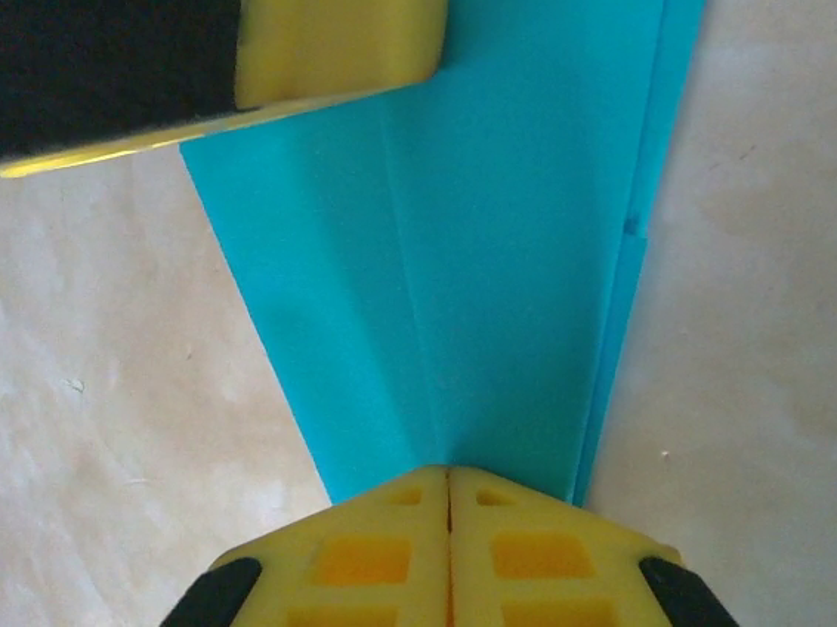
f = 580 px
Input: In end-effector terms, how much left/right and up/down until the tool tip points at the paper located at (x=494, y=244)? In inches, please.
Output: 0.2 inches to the right and 1.5 inches up
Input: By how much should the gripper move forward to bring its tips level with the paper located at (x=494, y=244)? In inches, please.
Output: 0.5 inches
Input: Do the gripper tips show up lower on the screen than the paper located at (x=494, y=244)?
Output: yes
